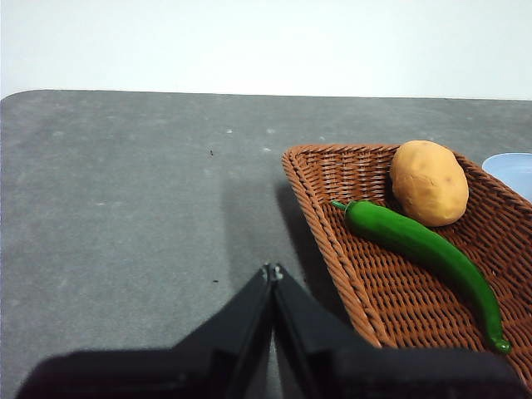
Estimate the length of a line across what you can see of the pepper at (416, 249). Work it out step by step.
True span ≈ 14.0 cm
Endpoints: (358, 201), (500, 319)
Span in the image = √((500 − 358)² + (319 − 201)²) = 185 px
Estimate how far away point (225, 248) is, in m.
0.34
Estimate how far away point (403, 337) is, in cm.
25.1
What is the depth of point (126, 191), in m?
0.41
